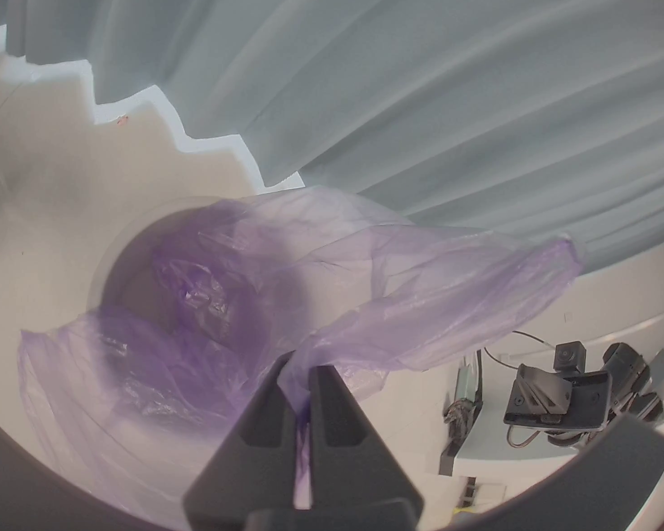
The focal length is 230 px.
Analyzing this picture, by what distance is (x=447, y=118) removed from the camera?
1.262 ft

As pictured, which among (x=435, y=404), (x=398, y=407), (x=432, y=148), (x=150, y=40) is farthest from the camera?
(x=435, y=404)

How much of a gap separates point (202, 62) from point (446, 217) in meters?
0.81

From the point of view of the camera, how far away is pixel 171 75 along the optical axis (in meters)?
0.30

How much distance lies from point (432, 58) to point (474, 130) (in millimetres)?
181

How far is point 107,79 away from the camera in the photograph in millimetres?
196

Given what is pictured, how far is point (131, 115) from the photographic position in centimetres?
29.8

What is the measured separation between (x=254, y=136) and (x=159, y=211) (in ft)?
1.36

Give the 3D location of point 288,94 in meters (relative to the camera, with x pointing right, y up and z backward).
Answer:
(-0.078, 0.339, -0.384)

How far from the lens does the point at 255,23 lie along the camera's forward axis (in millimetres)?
208

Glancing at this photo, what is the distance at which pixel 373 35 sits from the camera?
0.870 feet

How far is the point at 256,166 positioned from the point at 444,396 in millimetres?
1609

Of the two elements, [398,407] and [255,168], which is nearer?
[255,168]

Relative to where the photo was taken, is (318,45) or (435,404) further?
(435,404)

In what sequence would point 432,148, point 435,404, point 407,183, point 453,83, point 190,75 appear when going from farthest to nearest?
point 435,404
point 407,183
point 432,148
point 453,83
point 190,75

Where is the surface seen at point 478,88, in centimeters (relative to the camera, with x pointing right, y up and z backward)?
(28.9, 31.5, -32.6)

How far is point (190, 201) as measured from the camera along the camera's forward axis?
0.17 meters

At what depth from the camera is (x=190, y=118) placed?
347 millimetres

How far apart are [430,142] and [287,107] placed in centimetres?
30.4

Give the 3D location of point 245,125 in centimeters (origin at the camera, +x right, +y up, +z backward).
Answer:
(-19.7, 32.8, -46.0)

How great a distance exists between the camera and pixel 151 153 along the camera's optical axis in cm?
33.4

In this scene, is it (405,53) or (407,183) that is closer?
(405,53)

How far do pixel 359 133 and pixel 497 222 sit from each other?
2.171 ft
